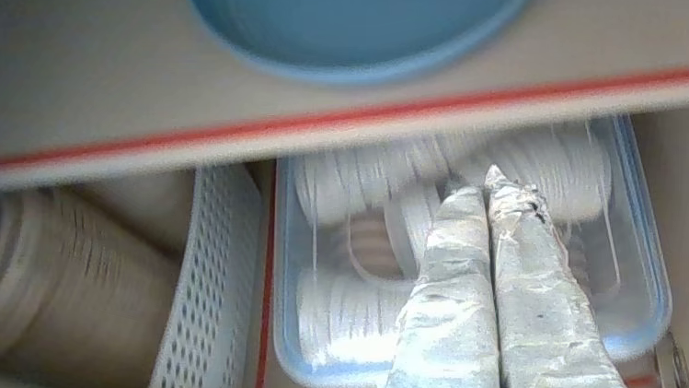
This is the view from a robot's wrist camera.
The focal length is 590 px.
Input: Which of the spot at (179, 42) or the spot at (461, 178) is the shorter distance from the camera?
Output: The spot at (179, 42).
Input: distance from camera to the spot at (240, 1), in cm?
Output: 35.1 centimetres.
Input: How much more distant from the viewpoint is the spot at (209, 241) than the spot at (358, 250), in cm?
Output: 9.9 centimetres.
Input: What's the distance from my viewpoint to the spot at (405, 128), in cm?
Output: 29.7 centimetres.
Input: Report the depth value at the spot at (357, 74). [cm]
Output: 28.0 centimetres.
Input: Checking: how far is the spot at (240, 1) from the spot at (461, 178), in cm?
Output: 23.2 centimetres.
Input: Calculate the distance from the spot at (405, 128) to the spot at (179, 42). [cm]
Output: 14.2 centimetres.
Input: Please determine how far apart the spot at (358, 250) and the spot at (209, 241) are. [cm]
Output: 17.4 centimetres.
